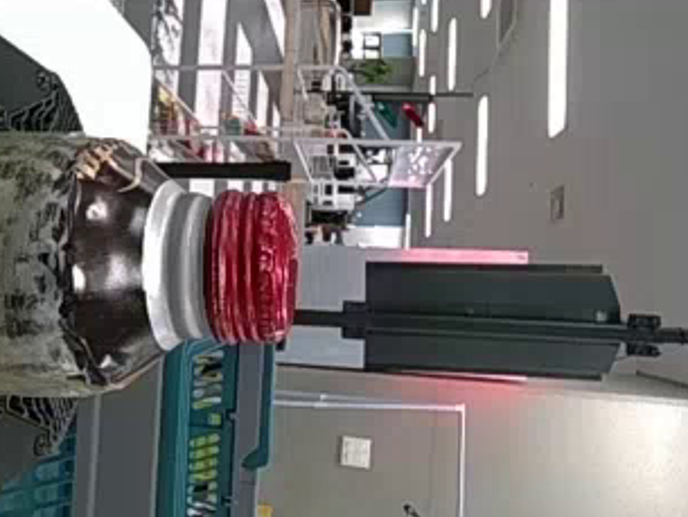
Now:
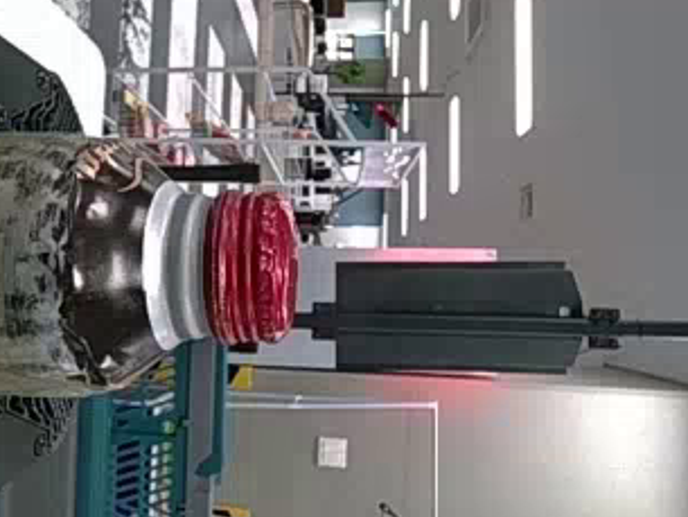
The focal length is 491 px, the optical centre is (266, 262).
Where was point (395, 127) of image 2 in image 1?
[421, 127]
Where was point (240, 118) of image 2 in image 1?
[265, 116]
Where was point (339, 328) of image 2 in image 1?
[368, 328]
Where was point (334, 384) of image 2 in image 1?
[361, 384]
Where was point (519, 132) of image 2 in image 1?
[551, 132]
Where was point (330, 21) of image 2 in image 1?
[356, 19]
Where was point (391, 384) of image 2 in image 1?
[417, 386]
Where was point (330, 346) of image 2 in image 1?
[359, 346]
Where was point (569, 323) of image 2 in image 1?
[606, 329]
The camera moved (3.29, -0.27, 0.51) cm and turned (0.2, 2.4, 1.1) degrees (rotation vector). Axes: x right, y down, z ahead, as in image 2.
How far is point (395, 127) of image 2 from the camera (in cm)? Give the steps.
In image 1: (421, 127)
Lens distortion: small
Corrected for the turn = (421, 127) rotated by (-0.2, -2.4, -1.1) degrees = (396, 128)
Disparity in x = 396 - 395 = 1 px, too small to triangulate
Depth ≈ 727.8 cm
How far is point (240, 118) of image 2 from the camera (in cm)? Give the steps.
In image 1: (265, 116)
Lens distortion: small
Corrected for the turn = (265, 116) rotated by (-0.2, -2.4, -1.1) degrees = (242, 118)
Disparity in x = 242 - 240 = 2 px, too small to triangulate
Depth ≈ 557.9 cm
